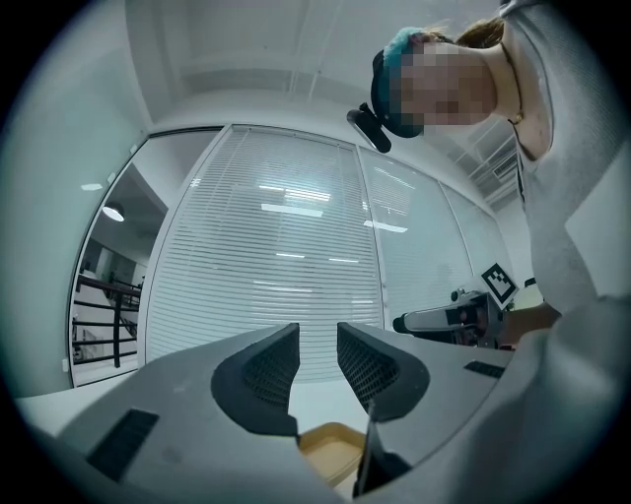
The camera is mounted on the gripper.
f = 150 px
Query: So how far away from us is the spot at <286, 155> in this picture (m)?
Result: 0.909
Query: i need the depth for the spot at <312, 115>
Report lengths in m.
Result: 1.145
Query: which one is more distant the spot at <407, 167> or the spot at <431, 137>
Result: spot at <431, 137>
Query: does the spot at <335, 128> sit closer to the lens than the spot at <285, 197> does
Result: nope
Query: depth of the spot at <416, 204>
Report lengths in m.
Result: 1.032
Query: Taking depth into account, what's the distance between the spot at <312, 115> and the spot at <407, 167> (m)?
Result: 1.059
